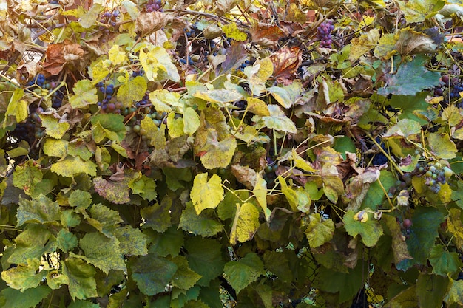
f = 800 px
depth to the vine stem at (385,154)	1.8 m
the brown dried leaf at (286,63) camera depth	1.8 m
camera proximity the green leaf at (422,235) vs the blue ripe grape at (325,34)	The green leaf
